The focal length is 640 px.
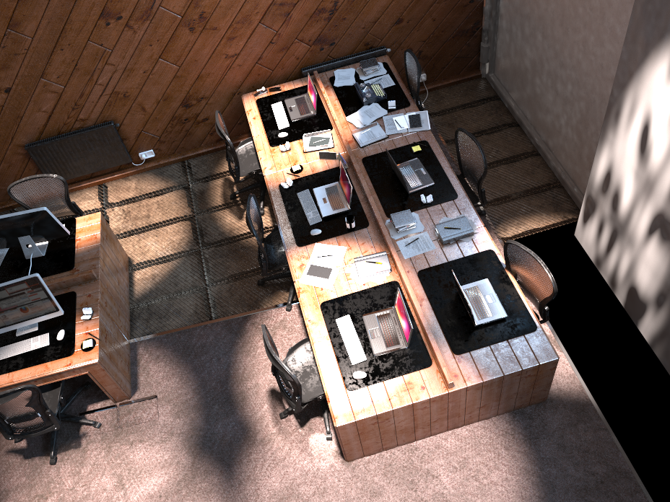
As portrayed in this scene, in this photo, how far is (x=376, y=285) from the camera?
538 cm

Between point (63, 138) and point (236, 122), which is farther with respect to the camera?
point (236, 122)

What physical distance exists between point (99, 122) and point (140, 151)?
611mm

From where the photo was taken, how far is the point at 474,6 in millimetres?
7274

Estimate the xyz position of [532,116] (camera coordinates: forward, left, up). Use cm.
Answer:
(713, -219, 149)

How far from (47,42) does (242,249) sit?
2827 mm

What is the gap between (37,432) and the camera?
528 centimetres

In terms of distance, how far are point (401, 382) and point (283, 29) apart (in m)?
4.08

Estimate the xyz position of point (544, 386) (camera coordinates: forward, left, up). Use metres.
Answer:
(5.11, -1.65, -1.08)

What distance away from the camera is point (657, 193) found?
4.66m

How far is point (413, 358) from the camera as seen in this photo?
16.1 ft

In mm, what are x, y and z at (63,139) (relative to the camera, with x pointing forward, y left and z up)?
(7053, 3022, 1240)

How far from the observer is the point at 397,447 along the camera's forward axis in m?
5.26

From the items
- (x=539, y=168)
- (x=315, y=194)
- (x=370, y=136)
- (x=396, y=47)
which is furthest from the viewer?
(x=396, y=47)

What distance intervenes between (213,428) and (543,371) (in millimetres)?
2790

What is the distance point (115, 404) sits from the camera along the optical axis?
5803mm

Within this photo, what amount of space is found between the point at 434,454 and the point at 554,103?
12.1 ft

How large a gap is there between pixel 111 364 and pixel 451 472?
9.84ft

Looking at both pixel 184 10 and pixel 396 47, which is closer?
pixel 184 10

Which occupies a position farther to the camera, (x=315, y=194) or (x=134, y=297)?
(x=134, y=297)

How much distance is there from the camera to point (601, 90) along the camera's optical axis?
5.61 metres

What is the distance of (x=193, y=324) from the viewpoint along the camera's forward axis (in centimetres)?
625

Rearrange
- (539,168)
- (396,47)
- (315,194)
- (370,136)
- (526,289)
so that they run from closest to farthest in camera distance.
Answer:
1. (526,289)
2. (315,194)
3. (370,136)
4. (539,168)
5. (396,47)
